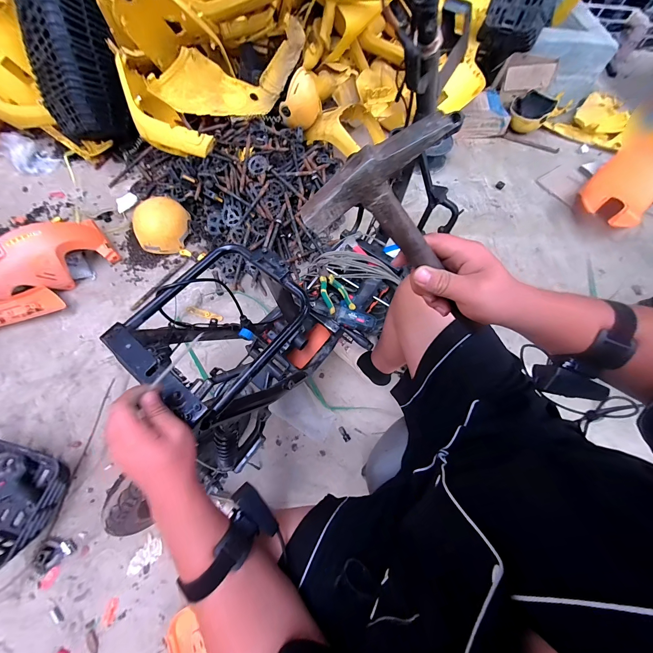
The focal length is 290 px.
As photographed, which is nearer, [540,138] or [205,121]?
[205,121]

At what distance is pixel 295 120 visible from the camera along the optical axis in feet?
4.70

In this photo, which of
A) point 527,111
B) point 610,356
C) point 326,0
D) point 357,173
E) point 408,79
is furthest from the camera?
point 527,111

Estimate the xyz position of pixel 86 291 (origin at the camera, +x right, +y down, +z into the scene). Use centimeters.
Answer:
(-99.8, -14.7, 118.8)

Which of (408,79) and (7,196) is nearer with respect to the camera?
(408,79)

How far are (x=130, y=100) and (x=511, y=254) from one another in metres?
1.85

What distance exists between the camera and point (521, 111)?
1964 millimetres

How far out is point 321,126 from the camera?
4.899 feet

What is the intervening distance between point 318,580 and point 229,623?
0.12m

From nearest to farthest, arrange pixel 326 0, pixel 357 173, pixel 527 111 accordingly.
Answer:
pixel 357 173, pixel 326 0, pixel 527 111

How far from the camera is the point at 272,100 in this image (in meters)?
1.49

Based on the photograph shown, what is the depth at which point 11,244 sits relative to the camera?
3.340 feet

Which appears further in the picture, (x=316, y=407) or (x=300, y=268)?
(x=300, y=268)

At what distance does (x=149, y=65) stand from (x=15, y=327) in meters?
1.28

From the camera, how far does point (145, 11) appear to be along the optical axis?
3.946 ft

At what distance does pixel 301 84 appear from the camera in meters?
1.32

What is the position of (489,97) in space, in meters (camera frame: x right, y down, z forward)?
(1.111, -1.563, 1.953)

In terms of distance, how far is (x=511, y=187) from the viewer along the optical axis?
172.3 cm

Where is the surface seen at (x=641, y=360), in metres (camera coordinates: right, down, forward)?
(0.303, 0.033, 0.275)

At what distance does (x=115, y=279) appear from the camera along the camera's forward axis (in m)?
1.22

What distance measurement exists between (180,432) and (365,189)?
33.0 cm

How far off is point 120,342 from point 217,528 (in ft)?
1.00

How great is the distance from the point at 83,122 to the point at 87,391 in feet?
4.06
